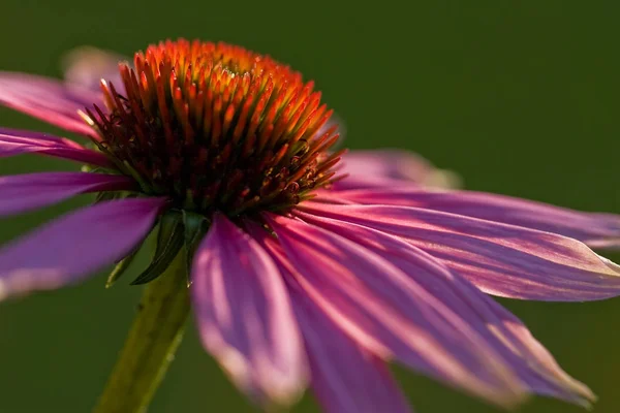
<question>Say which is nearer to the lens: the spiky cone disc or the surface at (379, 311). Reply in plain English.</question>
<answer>Comparing the spiky cone disc with the surface at (379, 311), the nearer to the camera is the surface at (379, 311).</answer>
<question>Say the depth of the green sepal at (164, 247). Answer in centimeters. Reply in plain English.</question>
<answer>The range from the camera to the green sepal at (164, 247) is 17.0 centimetres.</answer>
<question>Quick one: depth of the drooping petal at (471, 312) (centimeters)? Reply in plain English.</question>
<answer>From the look of it, the drooping petal at (471, 312) is 16.3 centimetres from the camera.</answer>
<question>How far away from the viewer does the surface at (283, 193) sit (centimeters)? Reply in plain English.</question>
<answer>Along the camera's viewing axis, the surface at (283, 193) is 18.5 centimetres out.</answer>
